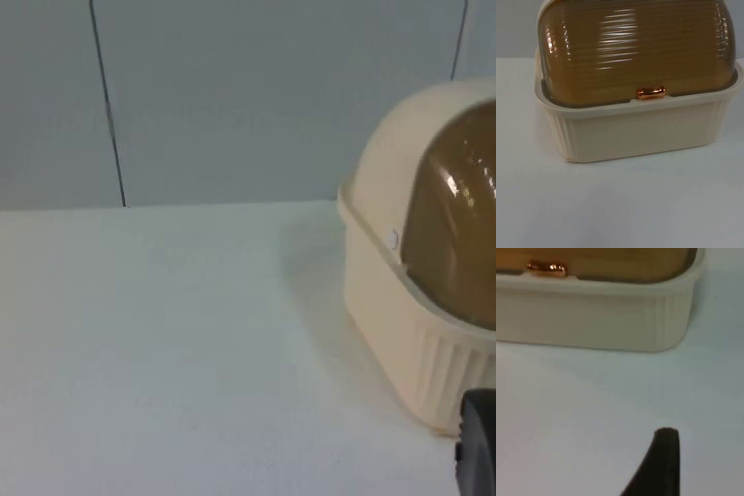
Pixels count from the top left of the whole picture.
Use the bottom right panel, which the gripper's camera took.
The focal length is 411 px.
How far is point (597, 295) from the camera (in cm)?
45.4
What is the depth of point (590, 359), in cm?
54.9
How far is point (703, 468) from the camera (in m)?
0.447
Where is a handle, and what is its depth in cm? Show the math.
Pixel: (547, 268)
Edges: (526, 266), (566, 271)
Apparent size = √((566 - 526)² + (271 - 266)²) = 40 px
True size ≈ 4.1 cm
Distance = focal length · true size / apparent size = 411 · 4.1 / 40 = 42.1 cm
